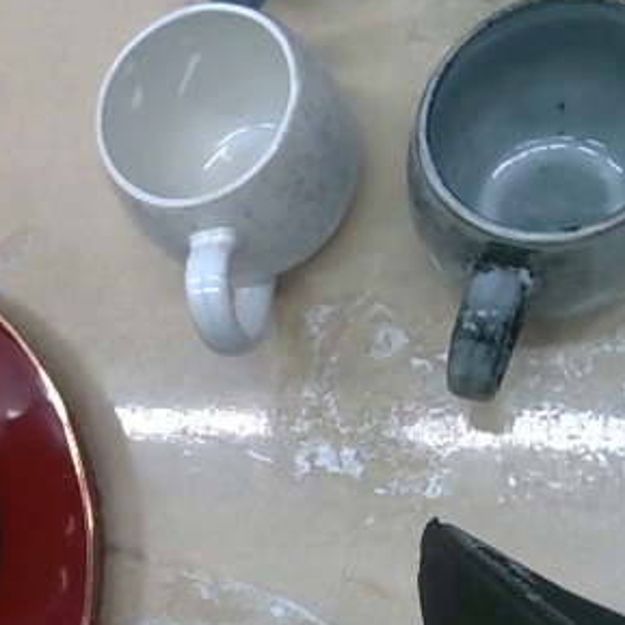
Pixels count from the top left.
Q1. Which way, left or right, should the grey-blue mug at (x=561, y=145) be dragged across the image to reach the white mug at (x=230, y=143)?
Options: left | right
A1. left

Q2. In the robot's view, is the white mug at (x=230, y=143) narrower than 7 cm?
Options: No | Yes
A2. No

